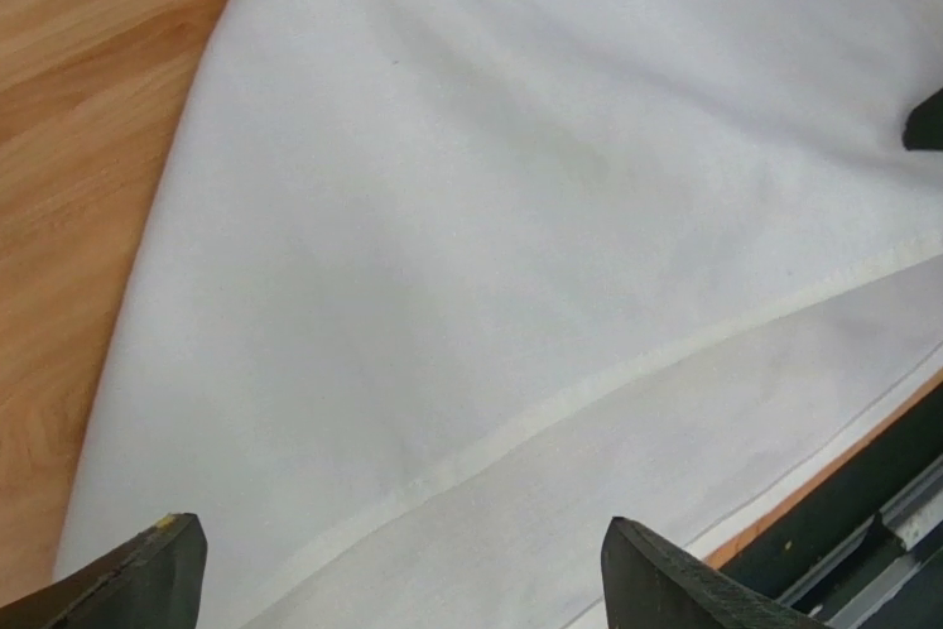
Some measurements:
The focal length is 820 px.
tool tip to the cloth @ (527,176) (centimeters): 19.5
